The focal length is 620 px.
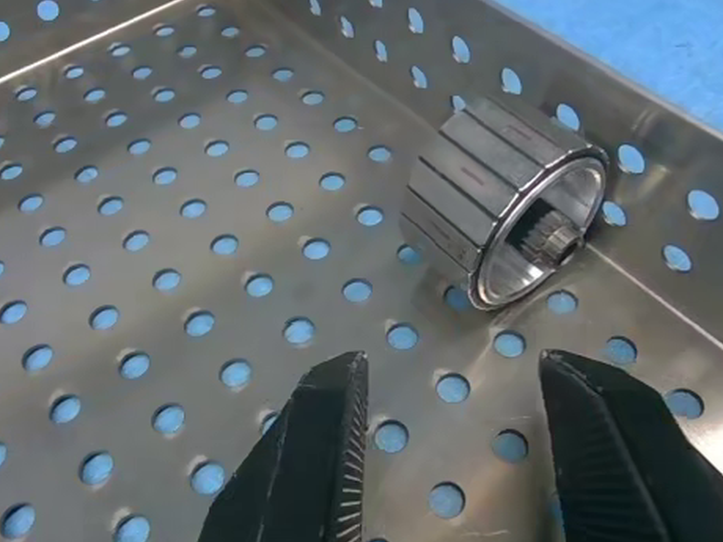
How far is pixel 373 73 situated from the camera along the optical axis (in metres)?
0.16

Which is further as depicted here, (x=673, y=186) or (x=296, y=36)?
(x=296, y=36)

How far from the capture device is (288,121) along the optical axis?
0.523 feet

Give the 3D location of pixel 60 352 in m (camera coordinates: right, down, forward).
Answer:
(-0.061, 0.017, 0.125)

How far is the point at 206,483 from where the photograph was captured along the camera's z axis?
107 mm

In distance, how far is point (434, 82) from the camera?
14.4cm

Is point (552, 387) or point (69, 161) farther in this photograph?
point (69, 161)

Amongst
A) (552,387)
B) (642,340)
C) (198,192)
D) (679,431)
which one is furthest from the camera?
(198,192)

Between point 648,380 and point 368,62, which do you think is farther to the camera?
point 368,62

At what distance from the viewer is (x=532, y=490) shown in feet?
0.33

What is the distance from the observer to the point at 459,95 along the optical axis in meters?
0.14

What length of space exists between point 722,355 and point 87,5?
186 mm

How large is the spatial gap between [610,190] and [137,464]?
101 mm

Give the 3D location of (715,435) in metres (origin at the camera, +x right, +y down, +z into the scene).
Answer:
(0.062, 0.029, 0.104)

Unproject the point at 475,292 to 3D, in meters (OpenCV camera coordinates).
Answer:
(0.021, 0.004, 0.111)

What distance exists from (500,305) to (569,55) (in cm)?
4.7

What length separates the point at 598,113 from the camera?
0.11m

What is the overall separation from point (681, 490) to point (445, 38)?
0.10 metres

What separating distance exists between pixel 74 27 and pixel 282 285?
0.11m

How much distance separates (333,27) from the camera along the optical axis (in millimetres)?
165

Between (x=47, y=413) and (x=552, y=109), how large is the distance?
0.368ft

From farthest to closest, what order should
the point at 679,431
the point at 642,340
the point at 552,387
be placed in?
the point at 642,340
the point at 552,387
the point at 679,431

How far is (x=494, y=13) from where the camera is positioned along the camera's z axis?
11.8cm
